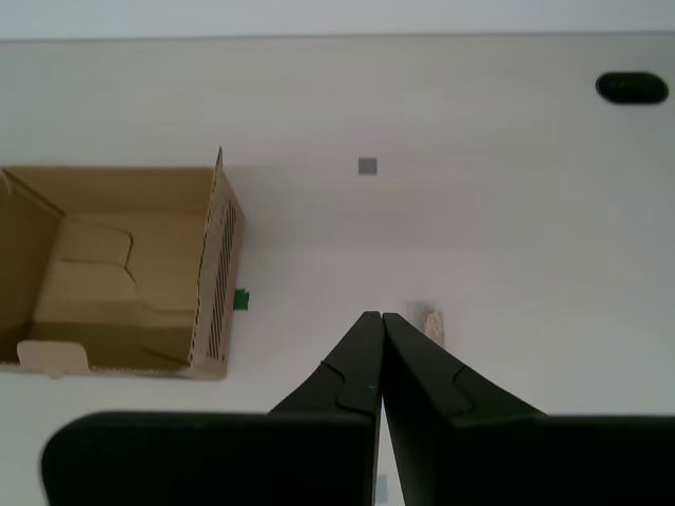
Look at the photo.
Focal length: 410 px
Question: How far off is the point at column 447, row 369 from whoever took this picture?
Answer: approx. 2.9 in

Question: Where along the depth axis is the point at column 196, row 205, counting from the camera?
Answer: approx. 19.2 in

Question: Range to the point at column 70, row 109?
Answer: approx. 23.0 in

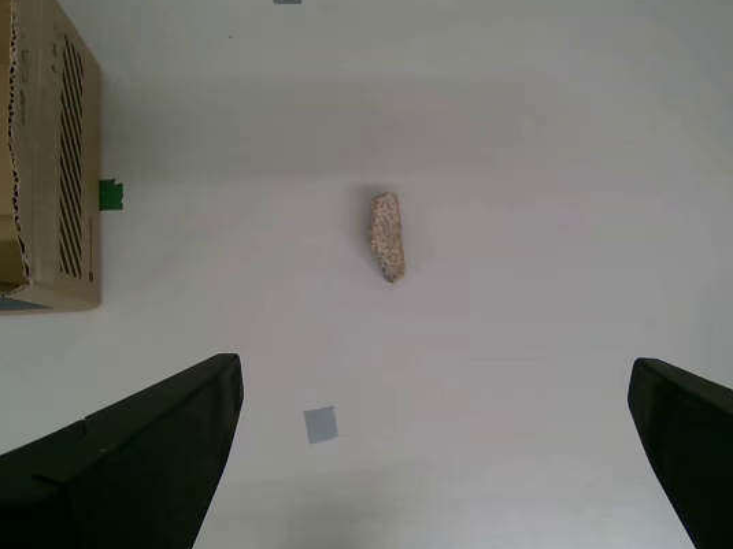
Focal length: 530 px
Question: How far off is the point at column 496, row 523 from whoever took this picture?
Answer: approx. 16.2 in

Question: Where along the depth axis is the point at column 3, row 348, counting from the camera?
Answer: approx. 15.4 in

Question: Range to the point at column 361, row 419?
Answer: approx. 16.3 in

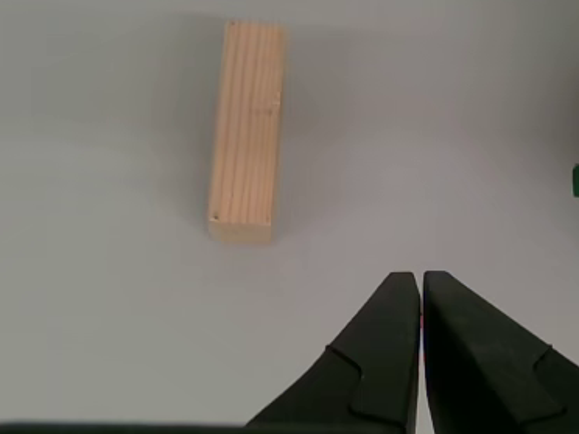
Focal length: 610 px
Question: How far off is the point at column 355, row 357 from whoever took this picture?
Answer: approx. 2.8 in

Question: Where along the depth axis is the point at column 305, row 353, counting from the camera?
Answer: approx. 13.5 in

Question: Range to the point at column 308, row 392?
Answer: approx. 2.5 in

